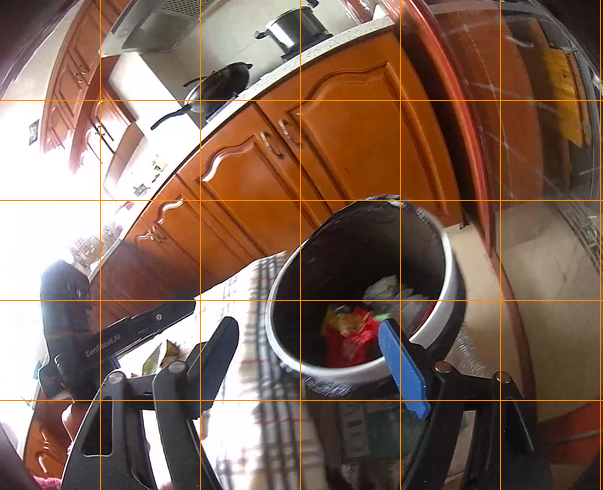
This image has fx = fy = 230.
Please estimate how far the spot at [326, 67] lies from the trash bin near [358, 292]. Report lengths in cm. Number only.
59.6
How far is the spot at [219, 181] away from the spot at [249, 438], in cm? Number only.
83.0
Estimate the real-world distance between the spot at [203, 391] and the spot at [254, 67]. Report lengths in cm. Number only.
134.7
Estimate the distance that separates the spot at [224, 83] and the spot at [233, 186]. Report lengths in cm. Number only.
45.3
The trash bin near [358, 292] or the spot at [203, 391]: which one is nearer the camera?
spot at [203, 391]
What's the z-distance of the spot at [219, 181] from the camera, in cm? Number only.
79.8
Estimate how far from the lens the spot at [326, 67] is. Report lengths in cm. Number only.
47.8
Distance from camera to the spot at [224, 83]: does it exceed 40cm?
yep
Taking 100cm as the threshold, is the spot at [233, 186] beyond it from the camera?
nope
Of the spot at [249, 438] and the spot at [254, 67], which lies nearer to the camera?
spot at [249, 438]
